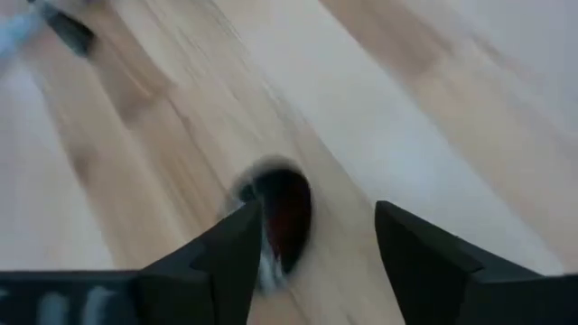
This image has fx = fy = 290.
**Is point column 296, row 17 nearer to the camera than point column 532, row 235, or the other way round?**
Point column 532, row 235.

**At what distance from the camera does point column 554, row 153 appear? Round it.**
0.12 m.

**distance camera point column 538, row 44
Round it.**
0.12 m.

**Give the depth of point column 497, row 224 relative to the camera. Round it.**
0.12 m.

